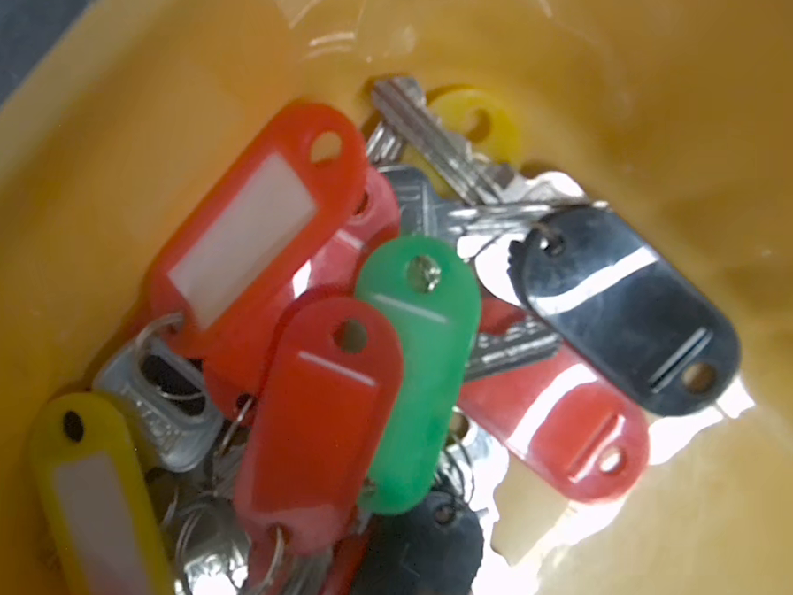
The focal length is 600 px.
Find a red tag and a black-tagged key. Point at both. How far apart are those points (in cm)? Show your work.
Red tag: at (557, 414), depth ≈ 11.4 cm
Black-tagged key: at (592, 278), depth ≈ 11.2 cm
Difference in the image plane ≈ 2.5 cm
Depth difference = 11.4 − 11.2 = 0.2 cm
Straight-line distance = √(difference in the image plane² + depth difference²) = √(2.5² + 0.2²) = 2.5 cm
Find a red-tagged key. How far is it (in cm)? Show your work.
Pixel: (333, 382)
Edges: (283, 529), (359, 300)
Size in the image = √((359 − 283)² + (529 − 300)²) = 241 px
True size ≈ 4.3 cm
Depth = focal length × true size ÷ size in the image = 600 × 4.3 ÷ 241 = 10.7 cm
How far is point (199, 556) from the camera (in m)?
0.12
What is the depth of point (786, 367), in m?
0.11
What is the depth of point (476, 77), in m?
0.11
